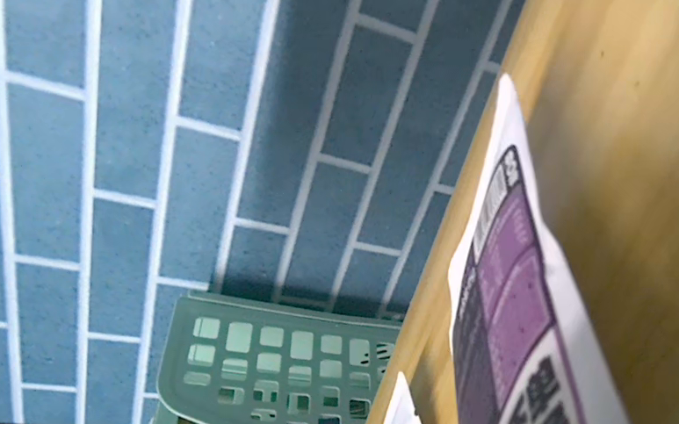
What is the depth value of the spot at pixel (678, 78)?
a: 3.7 inches b: 1.7 inches c: 1.2 inches d: 2.5 inches
Answer:
a
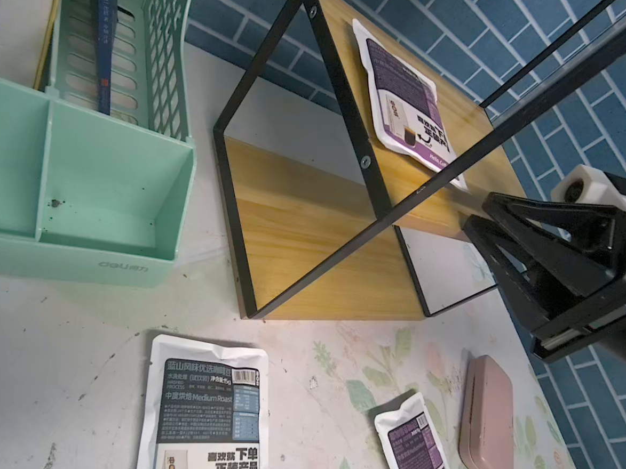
What is the depth value of the back grey pouch at (206, 429)?
a: 18.2 inches b: 9.4 inches c: 4.9 inches d: 2.5 inches
Answer:
b
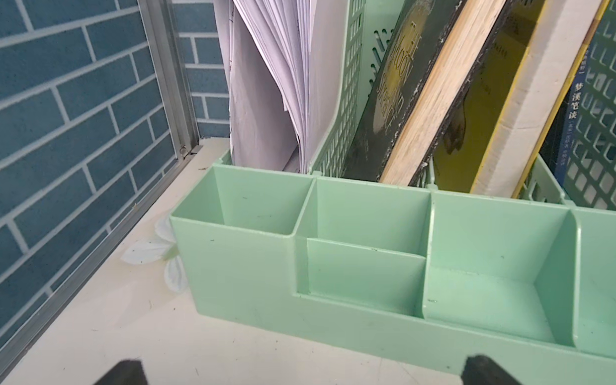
What is the depth value of the mint-green file organizer at (351, 319)?
a: 8.7 inches b: 89.0 inches c: 18.9 inches d: 41.0 inches
Answer:
a
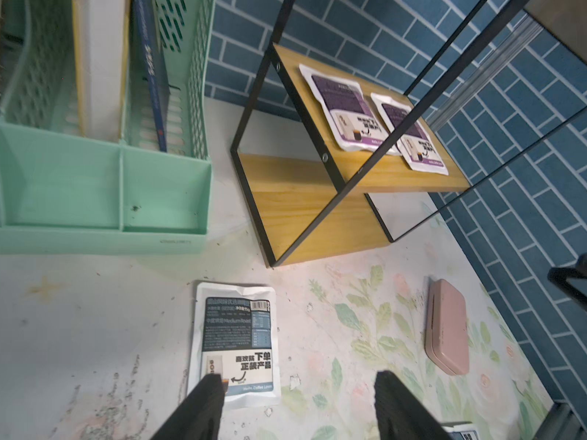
What is the depth value of the grey-blue coffee pouch at (236, 335)?
a: 10.5 inches b: 17.4 inches
Answer:
a
